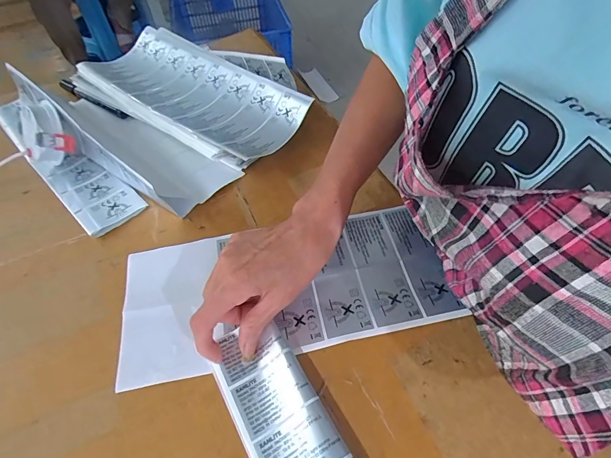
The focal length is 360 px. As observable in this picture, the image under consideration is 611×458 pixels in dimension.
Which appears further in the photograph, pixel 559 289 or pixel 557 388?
pixel 557 388

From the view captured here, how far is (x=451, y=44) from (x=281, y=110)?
0.885 feet

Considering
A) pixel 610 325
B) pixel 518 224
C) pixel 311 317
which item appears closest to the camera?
pixel 610 325

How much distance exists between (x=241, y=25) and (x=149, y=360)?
230.2 centimetres

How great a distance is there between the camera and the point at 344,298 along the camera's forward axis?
1.064 feet

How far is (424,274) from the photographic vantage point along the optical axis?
1.090 feet

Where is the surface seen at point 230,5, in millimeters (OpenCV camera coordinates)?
(-420, -1254, 2045)

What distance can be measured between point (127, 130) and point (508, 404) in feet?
1.64

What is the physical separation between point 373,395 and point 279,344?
3.18 inches

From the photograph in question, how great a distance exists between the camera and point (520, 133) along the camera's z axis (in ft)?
0.61

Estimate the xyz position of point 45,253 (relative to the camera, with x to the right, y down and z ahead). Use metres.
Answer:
(-0.262, 0.025, 0.367)

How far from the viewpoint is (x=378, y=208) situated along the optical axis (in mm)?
382

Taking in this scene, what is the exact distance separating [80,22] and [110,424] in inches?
97.91

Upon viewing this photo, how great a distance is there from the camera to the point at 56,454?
0.26m

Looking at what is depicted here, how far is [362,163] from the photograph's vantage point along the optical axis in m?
0.33

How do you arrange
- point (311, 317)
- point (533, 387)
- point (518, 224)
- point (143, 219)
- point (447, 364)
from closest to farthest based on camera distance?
point (518, 224)
point (533, 387)
point (447, 364)
point (311, 317)
point (143, 219)

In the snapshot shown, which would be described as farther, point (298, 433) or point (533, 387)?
point (298, 433)

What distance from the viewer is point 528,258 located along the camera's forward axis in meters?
0.18

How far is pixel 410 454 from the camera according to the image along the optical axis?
25.1 cm

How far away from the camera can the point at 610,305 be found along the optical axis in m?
0.15

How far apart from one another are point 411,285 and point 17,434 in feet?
1.08

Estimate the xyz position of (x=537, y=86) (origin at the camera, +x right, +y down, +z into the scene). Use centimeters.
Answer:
(10.7, -6.6, 16.8)

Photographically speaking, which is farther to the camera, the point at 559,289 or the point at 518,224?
the point at 518,224
